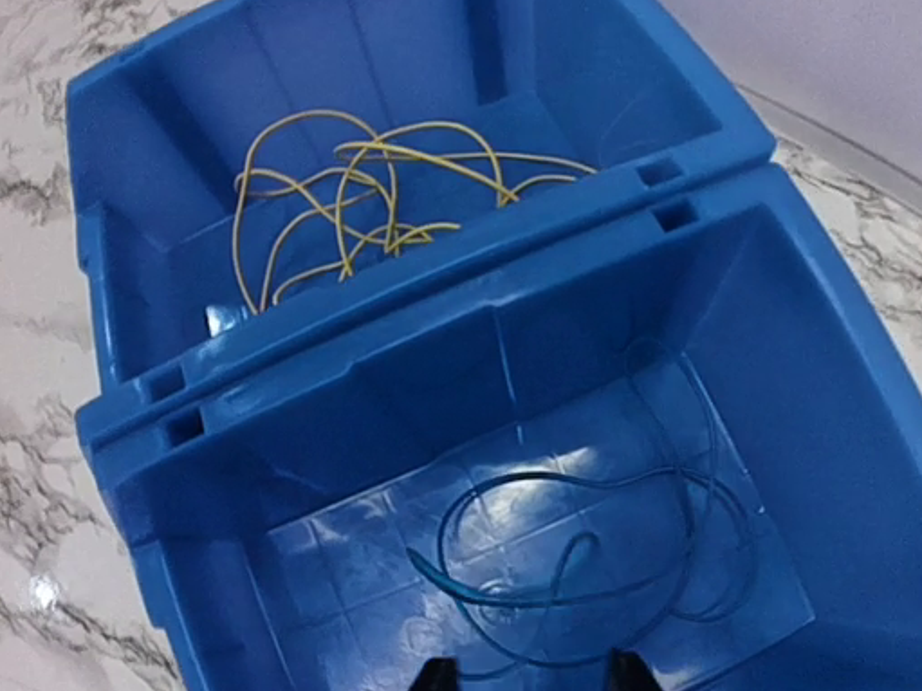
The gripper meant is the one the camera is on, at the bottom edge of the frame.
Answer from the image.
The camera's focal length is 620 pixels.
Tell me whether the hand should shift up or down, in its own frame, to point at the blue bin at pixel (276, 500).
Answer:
Down.
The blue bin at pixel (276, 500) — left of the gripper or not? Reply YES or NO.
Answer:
YES.
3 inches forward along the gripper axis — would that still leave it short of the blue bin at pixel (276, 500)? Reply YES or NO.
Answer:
YES.
